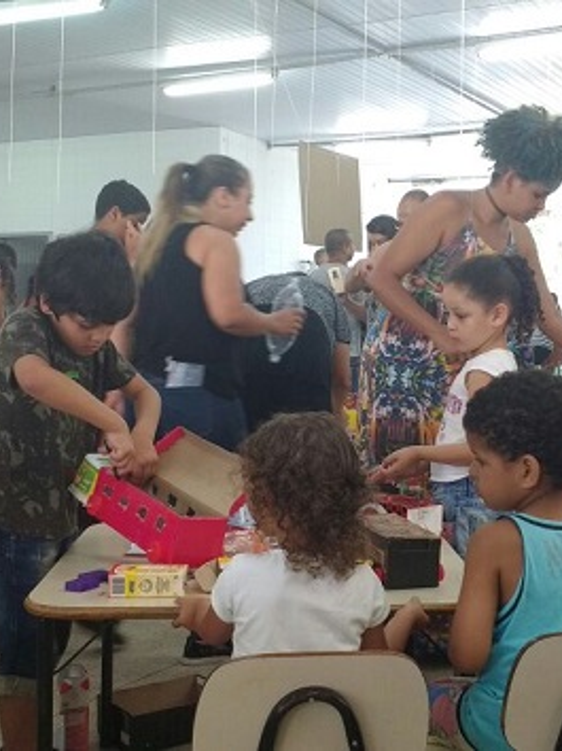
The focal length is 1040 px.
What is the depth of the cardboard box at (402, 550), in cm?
212.5
